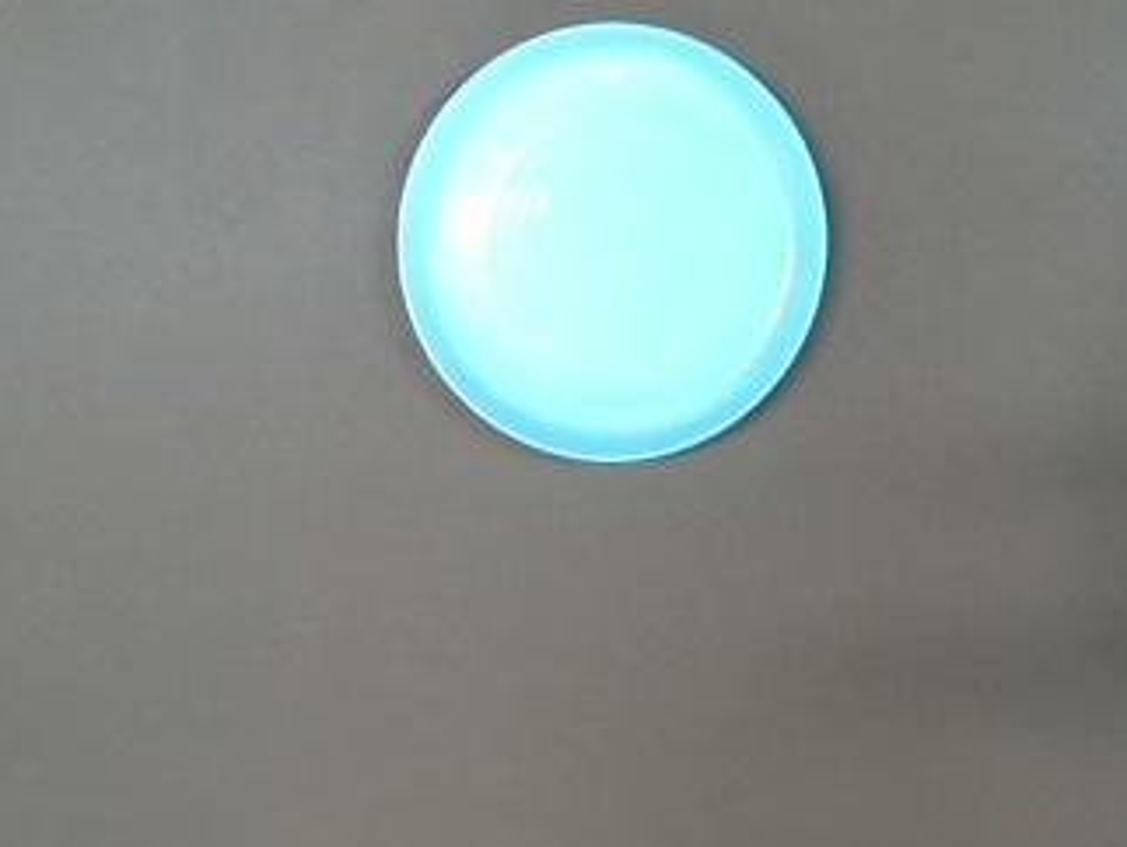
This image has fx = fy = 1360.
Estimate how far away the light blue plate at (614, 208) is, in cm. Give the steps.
Actual span ≈ 18.5 cm
Opposite edges: (612, 26), (612, 460)
Span in pixels = 460 - 26 = 434 px
Depth = focal length * actual span / span in pixels = 1360 * 18.5 / 434 = 58.0 cm
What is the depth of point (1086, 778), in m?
0.635
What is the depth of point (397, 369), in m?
0.615
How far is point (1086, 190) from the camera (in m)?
0.588
